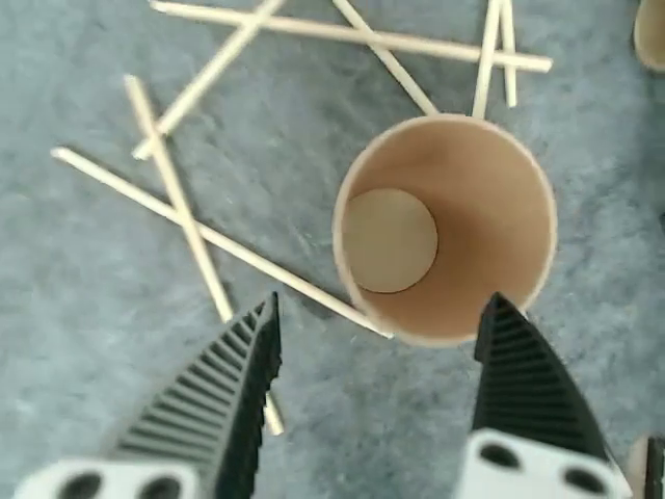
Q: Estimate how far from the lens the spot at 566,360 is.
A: 9.4 inches
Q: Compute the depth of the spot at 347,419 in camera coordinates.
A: 9.6 inches
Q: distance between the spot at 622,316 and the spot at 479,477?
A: 8.1 inches
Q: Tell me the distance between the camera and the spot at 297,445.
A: 9.6 inches
